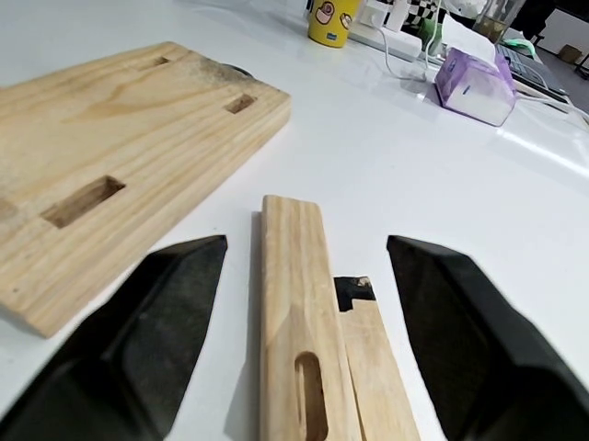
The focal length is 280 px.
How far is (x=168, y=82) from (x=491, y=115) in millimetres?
428

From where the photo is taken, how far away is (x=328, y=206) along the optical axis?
20.6 cm

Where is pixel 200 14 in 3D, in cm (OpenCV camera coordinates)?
(-14.8, -32.4, 41.3)

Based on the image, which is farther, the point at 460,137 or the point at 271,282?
the point at 460,137

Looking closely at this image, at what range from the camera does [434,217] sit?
230 millimetres

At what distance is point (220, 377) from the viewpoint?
0.118 metres

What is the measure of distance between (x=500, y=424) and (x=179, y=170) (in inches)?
6.51

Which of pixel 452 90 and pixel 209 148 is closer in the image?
pixel 209 148

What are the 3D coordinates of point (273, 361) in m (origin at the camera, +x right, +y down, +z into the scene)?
(-0.011, 0.051, 0.111)

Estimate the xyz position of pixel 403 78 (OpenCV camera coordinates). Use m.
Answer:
(0.169, -0.254, 0.461)

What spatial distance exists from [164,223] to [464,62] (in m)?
0.443

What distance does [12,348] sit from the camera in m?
0.105

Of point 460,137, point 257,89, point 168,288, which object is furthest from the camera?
point 460,137

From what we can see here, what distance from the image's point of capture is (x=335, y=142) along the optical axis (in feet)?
0.881

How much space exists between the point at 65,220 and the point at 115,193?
0.025 m

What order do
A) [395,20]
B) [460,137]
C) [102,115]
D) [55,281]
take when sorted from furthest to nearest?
1. [395,20]
2. [460,137]
3. [102,115]
4. [55,281]

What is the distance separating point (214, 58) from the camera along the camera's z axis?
324 mm

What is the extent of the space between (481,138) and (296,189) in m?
0.309

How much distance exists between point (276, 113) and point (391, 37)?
436mm

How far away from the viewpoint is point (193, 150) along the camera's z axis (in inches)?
6.74

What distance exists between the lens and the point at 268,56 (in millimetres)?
372

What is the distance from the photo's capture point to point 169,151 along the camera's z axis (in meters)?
0.165

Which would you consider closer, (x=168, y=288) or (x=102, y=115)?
(x=168, y=288)
